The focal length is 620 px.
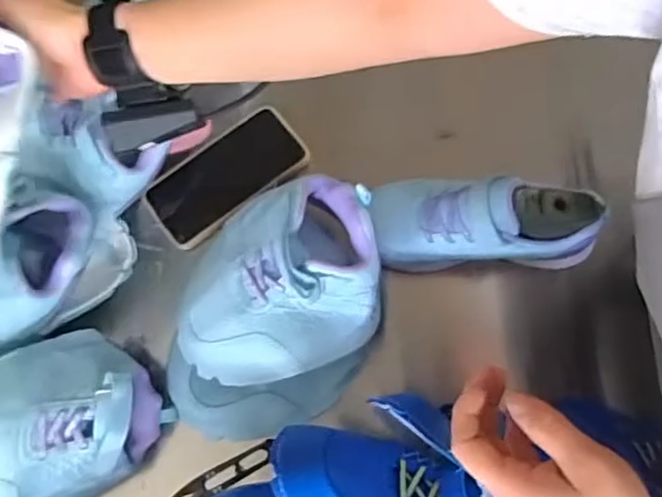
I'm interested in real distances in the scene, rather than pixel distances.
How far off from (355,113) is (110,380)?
0.337 metres

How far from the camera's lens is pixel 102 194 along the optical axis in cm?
61.9

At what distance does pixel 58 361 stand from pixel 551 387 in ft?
1.548

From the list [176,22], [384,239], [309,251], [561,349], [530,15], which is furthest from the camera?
[561,349]

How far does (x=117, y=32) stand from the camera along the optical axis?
17.61 inches

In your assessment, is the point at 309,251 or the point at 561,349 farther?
the point at 561,349

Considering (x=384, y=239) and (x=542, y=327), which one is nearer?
(x=384, y=239)

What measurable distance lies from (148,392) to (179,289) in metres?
0.108

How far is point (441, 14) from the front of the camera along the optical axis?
1.162ft

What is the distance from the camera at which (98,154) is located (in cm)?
58.5

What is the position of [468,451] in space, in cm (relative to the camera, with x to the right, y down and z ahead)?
(7.3, 10.8, 32.4)

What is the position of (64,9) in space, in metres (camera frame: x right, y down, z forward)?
(-0.181, -0.164, 0.455)

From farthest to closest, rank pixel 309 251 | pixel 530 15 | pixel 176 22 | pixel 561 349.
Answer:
pixel 561 349 > pixel 309 251 > pixel 176 22 > pixel 530 15

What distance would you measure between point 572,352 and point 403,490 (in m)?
0.282

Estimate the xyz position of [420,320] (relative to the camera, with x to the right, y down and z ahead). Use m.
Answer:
(0.128, 0.102, 0.873)

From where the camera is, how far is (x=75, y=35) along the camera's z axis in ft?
1.499

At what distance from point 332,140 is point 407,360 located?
14.40 inches

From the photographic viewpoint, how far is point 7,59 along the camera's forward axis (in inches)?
18.15

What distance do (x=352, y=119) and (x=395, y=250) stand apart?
0.153 m

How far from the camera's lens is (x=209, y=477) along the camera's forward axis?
58.6 cm

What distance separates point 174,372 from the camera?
59.3 centimetres

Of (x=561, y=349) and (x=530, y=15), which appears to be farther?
(x=561, y=349)

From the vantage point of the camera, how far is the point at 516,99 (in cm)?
62.3
